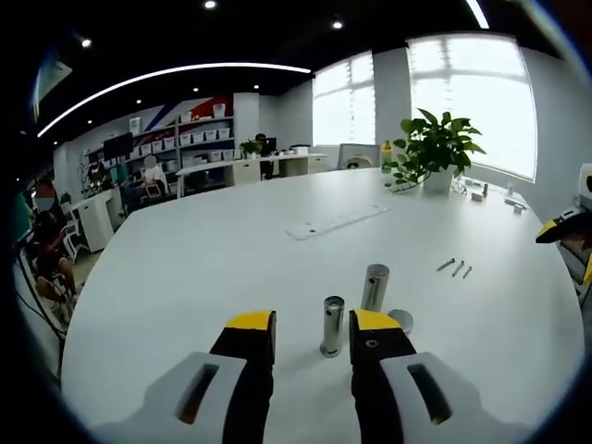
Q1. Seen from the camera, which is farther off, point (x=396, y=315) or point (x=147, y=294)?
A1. Point (x=147, y=294).

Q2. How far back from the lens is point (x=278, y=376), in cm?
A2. 12.0cm.

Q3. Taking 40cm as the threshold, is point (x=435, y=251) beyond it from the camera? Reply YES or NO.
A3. NO.

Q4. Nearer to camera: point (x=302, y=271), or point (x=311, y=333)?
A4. Point (x=311, y=333).

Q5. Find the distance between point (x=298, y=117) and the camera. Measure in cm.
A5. 436.5cm.

